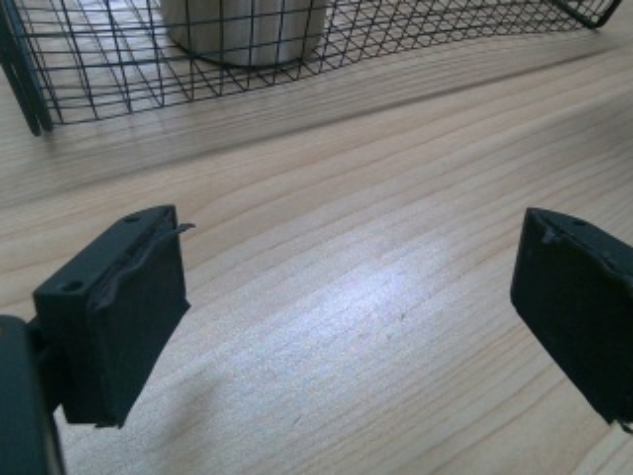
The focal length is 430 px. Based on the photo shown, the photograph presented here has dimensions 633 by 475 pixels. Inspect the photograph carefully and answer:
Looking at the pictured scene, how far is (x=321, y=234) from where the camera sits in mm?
167

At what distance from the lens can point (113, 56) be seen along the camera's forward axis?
0.21 meters

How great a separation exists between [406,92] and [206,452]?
0.19 meters

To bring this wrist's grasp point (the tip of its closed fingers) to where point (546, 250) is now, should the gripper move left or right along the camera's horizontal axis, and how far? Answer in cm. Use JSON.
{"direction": "right", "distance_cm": 3.6}

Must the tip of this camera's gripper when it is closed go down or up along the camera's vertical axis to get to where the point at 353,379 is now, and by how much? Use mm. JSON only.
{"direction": "down", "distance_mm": 43}

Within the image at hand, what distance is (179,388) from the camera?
12.7cm

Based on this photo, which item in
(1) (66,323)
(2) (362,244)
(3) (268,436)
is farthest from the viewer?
(2) (362,244)

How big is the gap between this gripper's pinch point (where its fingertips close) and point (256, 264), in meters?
0.06

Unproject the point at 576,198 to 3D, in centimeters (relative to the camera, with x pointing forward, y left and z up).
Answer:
(20.0, -12.3, 1.8)

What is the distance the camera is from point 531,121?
0.23m

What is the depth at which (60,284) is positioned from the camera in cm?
7.0

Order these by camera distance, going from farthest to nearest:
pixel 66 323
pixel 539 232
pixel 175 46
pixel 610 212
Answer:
pixel 175 46 > pixel 610 212 > pixel 539 232 > pixel 66 323

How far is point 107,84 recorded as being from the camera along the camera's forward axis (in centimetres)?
19.9

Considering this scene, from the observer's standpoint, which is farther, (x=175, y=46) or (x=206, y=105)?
(x=175, y=46)

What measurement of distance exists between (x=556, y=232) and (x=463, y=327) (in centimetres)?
7.4

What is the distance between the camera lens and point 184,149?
18.2cm

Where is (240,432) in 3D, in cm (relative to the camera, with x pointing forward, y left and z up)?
(12.2, 2.2, -5.5)

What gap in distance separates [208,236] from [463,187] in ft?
0.37

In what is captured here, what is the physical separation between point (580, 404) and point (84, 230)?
0.18 metres

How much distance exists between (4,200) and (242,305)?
96 mm

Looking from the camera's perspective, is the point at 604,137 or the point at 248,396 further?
the point at 604,137

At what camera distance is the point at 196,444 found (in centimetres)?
11.9

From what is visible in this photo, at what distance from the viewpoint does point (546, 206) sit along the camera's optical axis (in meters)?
0.19

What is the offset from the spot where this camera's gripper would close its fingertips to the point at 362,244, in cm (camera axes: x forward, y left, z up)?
(5.5, -0.7, -0.1)

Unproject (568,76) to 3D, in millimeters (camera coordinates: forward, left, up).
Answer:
(266, -159, 102)
